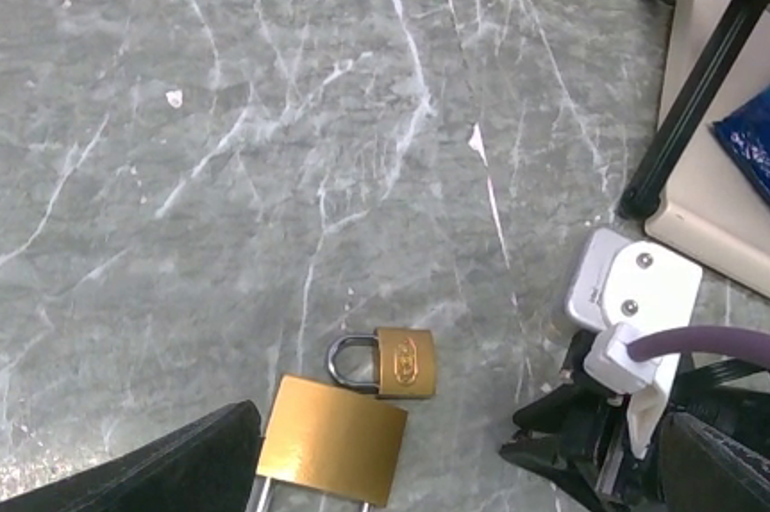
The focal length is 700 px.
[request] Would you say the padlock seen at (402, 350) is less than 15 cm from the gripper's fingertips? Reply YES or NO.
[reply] NO
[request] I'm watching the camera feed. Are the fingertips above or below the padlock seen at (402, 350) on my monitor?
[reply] below
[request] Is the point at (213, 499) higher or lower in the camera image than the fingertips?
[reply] lower
